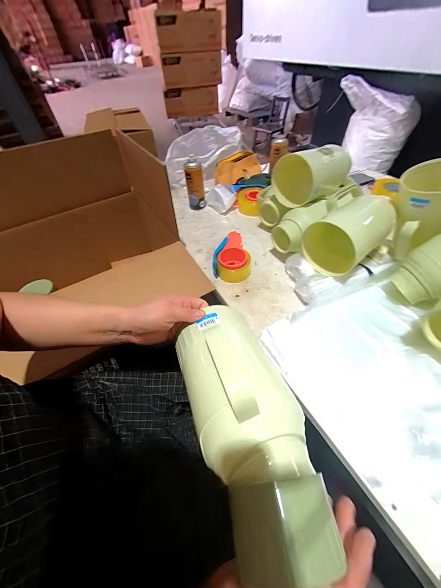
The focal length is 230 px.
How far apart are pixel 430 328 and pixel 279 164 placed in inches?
20.30

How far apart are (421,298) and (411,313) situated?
0.04 metres

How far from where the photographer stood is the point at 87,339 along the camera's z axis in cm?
35.0

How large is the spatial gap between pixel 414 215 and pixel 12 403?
2.543 feet

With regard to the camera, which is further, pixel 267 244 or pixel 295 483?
pixel 267 244

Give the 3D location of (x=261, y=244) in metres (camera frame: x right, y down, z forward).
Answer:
(0.134, -0.163, 0.755)

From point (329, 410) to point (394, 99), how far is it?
2142mm

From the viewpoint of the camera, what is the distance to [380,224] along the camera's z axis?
1.795ft

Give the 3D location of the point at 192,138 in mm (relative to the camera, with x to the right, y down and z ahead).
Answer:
(-138, -782, 1150)

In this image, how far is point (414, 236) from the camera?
0.55m

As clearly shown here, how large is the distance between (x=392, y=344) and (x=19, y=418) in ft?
1.99

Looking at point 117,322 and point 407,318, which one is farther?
point 407,318

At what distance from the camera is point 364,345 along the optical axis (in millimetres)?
470

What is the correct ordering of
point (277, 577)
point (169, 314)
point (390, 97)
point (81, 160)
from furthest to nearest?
point (390, 97)
point (81, 160)
point (169, 314)
point (277, 577)

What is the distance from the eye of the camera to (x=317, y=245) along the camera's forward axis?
1.874 ft

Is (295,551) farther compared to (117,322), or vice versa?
(117,322)

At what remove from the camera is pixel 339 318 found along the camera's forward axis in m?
0.52

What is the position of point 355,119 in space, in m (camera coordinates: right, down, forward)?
(1.042, -1.339, 1.764)

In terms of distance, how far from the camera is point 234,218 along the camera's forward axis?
0.88m

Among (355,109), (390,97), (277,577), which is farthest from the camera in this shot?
(355,109)

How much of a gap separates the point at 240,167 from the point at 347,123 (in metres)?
1.43

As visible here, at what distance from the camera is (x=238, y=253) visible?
0.64 meters

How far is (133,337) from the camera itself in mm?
348
